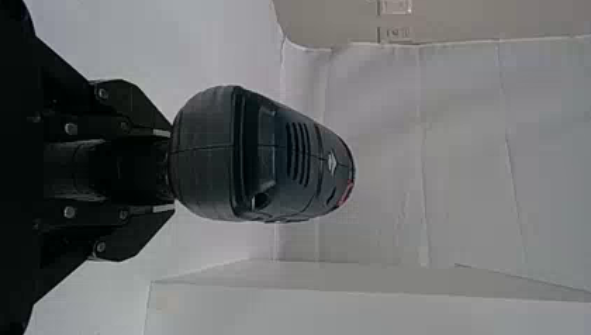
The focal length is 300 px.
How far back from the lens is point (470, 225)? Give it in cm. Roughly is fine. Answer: 79 cm.
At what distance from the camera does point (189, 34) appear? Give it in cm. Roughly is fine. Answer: 36 cm.
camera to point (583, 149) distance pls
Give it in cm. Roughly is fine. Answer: 80 cm.
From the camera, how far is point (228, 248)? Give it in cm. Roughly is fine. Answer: 48 cm.
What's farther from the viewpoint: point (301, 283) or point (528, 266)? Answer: Point (528, 266).
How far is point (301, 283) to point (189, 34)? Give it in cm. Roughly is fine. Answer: 31 cm.
